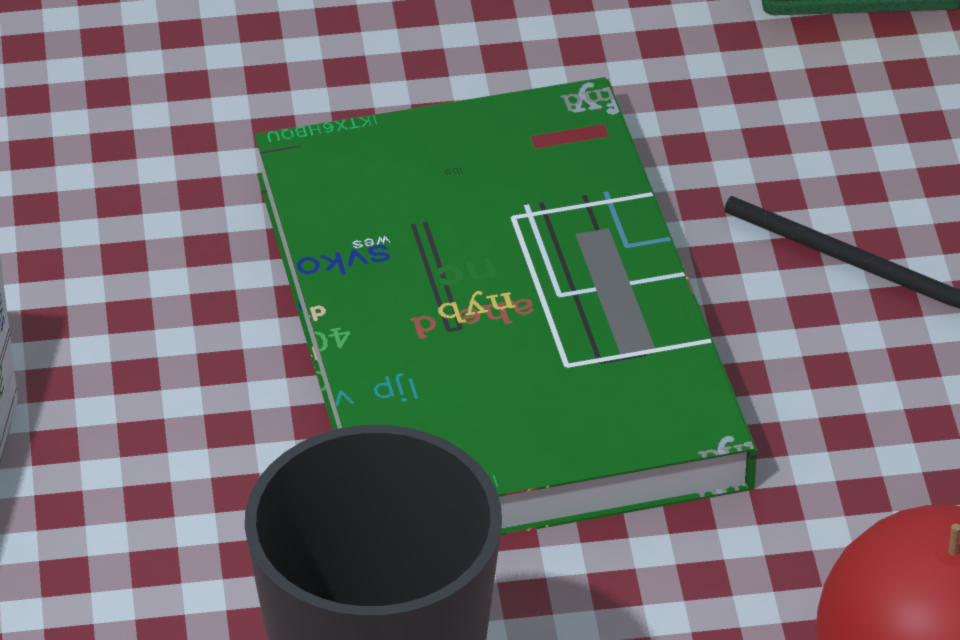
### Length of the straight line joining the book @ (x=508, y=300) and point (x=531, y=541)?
Looks like 8.5 cm.

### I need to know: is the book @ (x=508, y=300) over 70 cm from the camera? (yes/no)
Yes

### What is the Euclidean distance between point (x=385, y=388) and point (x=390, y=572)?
~12.0 cm

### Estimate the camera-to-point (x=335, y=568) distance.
About 106.7 cm from the camera.

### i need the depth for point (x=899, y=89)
Close to 130.3 cm.

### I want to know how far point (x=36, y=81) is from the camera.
I'd say 130.8 cm.

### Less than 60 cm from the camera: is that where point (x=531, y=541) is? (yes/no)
No

